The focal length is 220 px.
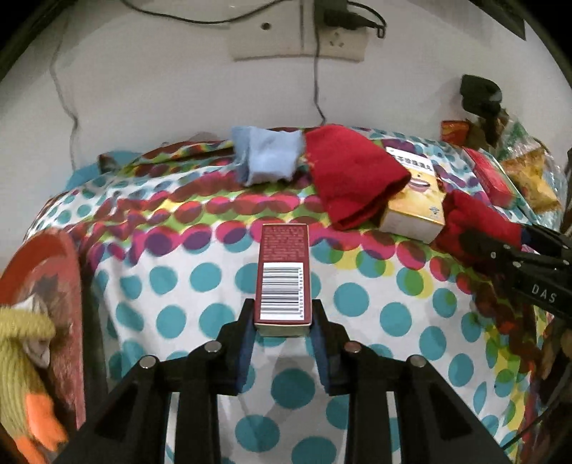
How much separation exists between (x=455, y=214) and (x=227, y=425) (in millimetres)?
229

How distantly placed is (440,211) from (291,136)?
0.15 m

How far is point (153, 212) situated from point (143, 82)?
0.19 metres

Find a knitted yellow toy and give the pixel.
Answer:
[21,375]

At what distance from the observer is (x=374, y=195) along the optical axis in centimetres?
14.7

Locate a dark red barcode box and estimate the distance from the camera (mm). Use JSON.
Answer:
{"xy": [283, 275], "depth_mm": 112}

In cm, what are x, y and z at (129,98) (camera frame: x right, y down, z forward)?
(-20.8, -20.1, 19.3)

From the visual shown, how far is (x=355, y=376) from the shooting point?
2.42 inches

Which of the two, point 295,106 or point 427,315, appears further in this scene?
point 295,106

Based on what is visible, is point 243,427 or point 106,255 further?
point 106,255

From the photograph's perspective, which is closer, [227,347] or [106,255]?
[227,347]

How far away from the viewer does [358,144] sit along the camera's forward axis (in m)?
0.15

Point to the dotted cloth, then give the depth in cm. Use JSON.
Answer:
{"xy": [179, 286], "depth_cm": 14.6}

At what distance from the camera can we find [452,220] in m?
0.15

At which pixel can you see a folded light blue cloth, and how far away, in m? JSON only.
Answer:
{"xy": [268, 157], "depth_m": 0.187}

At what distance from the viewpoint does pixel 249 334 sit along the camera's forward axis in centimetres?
9.3

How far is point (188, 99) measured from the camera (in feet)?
0.73

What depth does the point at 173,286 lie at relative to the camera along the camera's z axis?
146 mm

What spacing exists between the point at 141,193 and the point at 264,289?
8.30 inches

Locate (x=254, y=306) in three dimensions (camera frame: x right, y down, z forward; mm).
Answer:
(-14, 30, 105)

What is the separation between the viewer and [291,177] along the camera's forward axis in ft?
0.64
